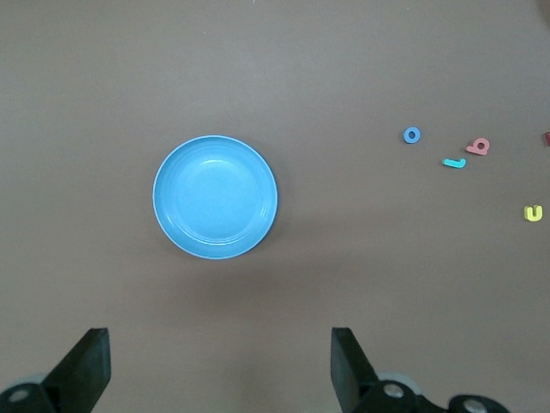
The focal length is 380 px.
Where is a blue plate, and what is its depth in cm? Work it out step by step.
Position in the image: (215, 187)
Opposite edges: (153, 197), (276, 197)
Span in pixels = 276 - 153 = 123 px
Actual span ≈ 19.6 cm
Distance from the camera = focal length * actual span / span in pixels = 380 * 19.6 / 123 = 60.6 cm
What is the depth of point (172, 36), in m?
0.583
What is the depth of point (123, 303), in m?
0.651
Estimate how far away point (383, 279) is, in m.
0.625
